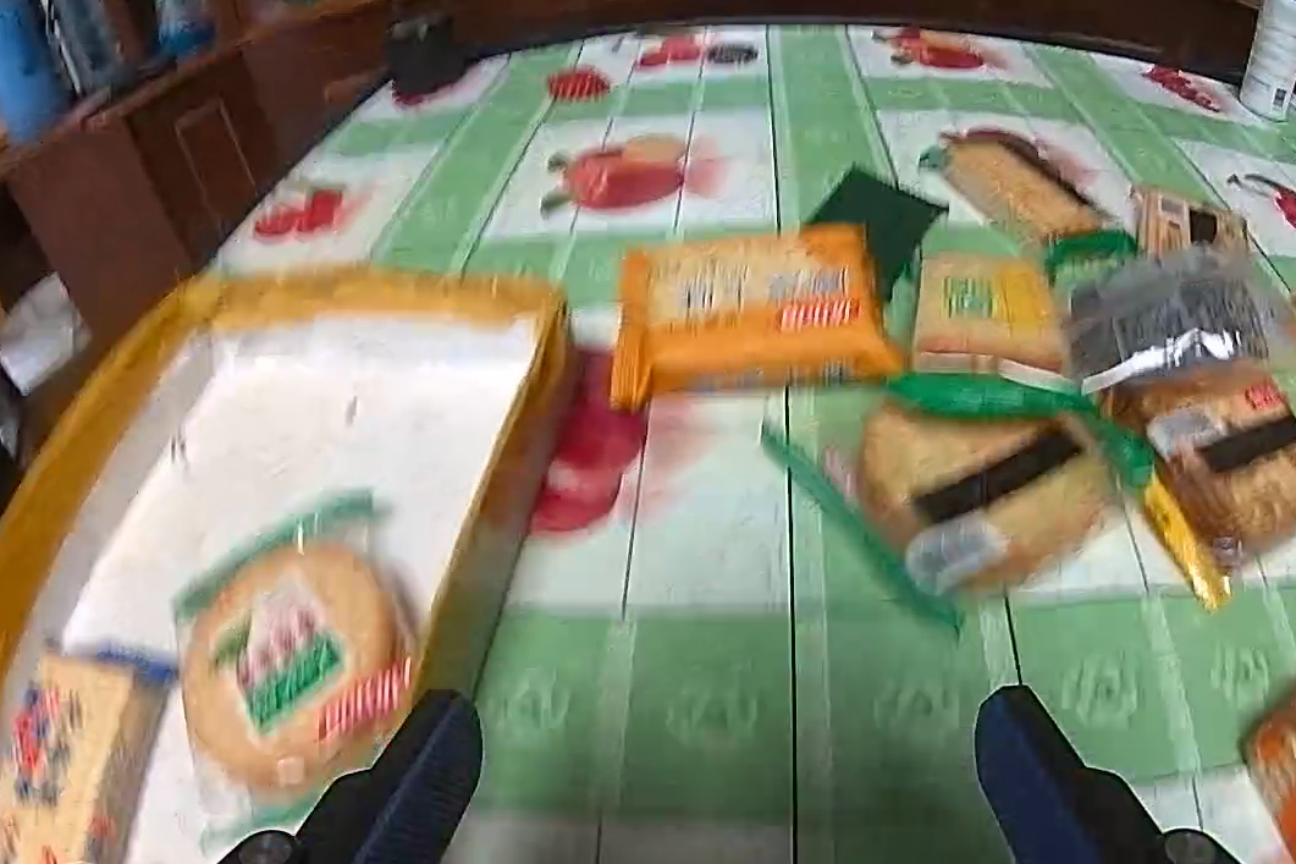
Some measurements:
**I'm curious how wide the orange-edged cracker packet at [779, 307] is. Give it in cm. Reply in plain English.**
The span of the orange-edged cracker packet at [779, 307] from edge to edge is 8.7 centimeters.

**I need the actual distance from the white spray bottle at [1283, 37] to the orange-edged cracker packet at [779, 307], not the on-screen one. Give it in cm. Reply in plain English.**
Between the white spray bottle at [1283, 37] and the orange-edged cracker packet at [779, 307], the distance is 52.1 centimeters.

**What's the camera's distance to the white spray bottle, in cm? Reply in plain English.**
The camera is separated from the white spray bottle by 38.0 centimeters.

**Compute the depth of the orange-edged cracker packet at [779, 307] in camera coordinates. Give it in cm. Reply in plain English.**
Seen from the camera, the orange-edged cracker packet at [779, 307] lies at a depth of 24.6 centimeters.

